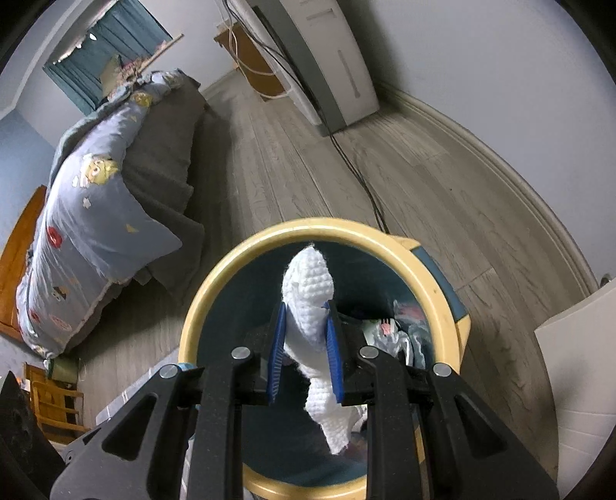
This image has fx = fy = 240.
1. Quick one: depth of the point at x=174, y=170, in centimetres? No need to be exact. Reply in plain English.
The point at x=174, y=170 has a depth from the camera of 75 cm.
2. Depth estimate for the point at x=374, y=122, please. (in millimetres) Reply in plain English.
Relative to the camera, the point at x=374, y=122 sits at a depth of 653 mm.
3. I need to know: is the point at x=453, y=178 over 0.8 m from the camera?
no
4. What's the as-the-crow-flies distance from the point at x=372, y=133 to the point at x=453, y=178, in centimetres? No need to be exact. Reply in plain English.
The 3D distance between the point at x=372, y=133 and the point at x=453, y=178 comes to 30 cm.
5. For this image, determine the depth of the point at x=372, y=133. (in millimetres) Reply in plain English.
The camera is separated from the point at x=372, y=133 by 631 mm.
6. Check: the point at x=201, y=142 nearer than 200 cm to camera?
yes
